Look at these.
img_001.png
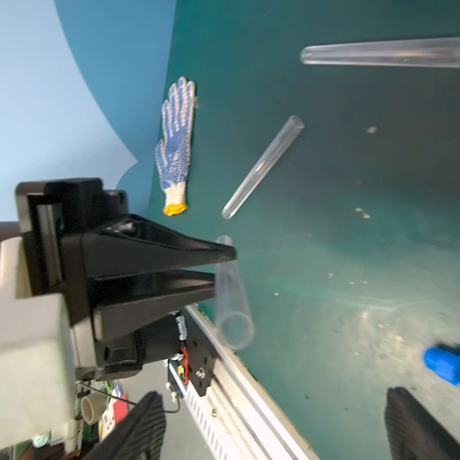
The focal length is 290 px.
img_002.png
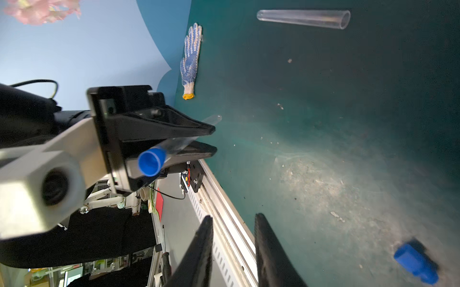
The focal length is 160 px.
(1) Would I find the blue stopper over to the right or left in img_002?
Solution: Left.
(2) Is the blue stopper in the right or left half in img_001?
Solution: Right.
